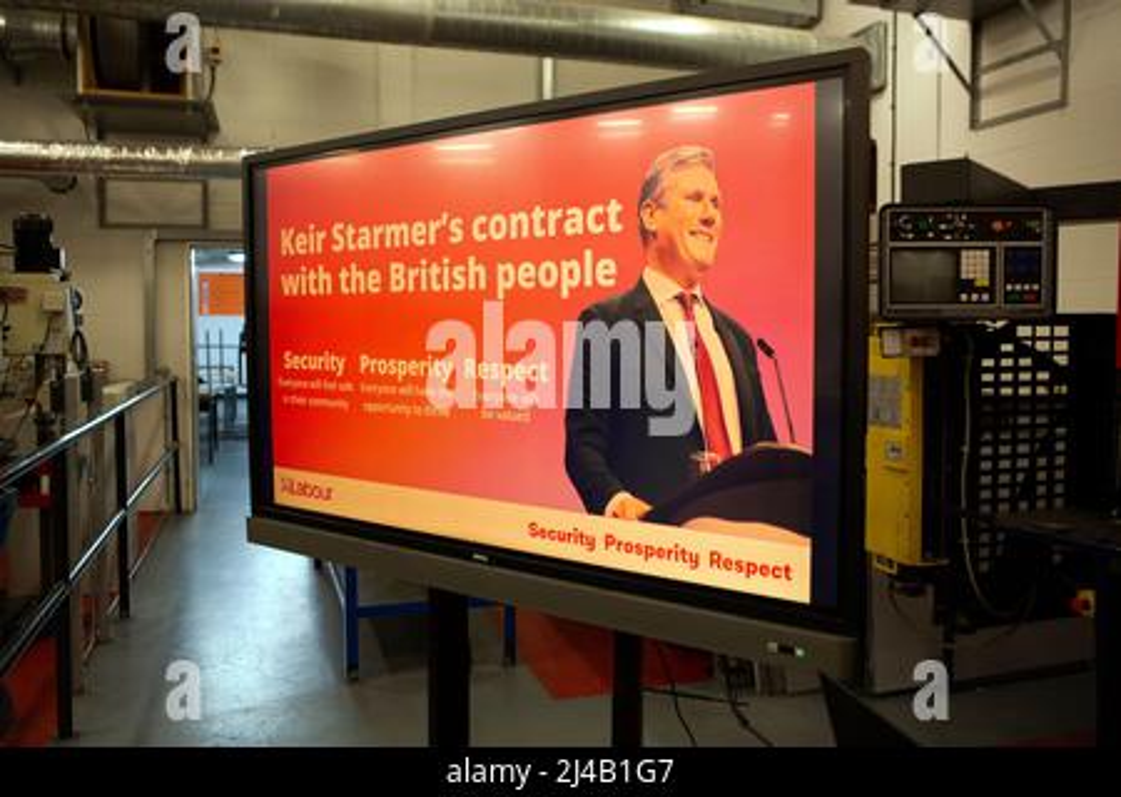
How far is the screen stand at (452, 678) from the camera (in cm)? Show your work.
Opposite edges: (448, 591), (448, 748)
Physical span ≈ 25.8 cm
Span in pixels = 748 − 591 = 157 px
Focal length ≈ 810 px
Distance = focal length × physical span ÷ span in pixels = 810 × 25.8 ÷ 157 = 133.1 cm
